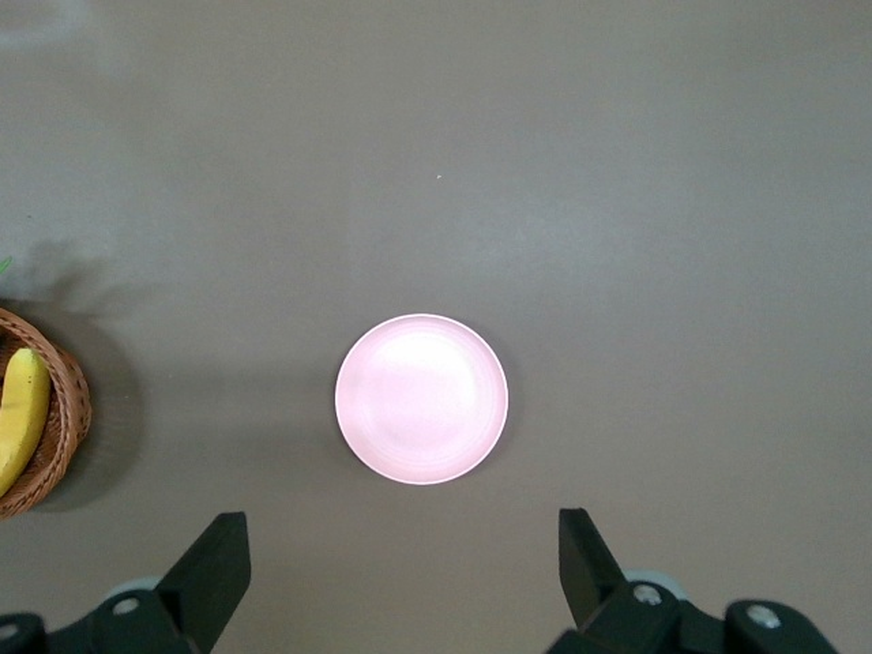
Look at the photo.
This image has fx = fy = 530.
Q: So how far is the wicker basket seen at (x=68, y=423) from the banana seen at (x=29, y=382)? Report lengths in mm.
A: 64
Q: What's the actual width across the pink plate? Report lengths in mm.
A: 196
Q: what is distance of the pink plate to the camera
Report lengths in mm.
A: 616
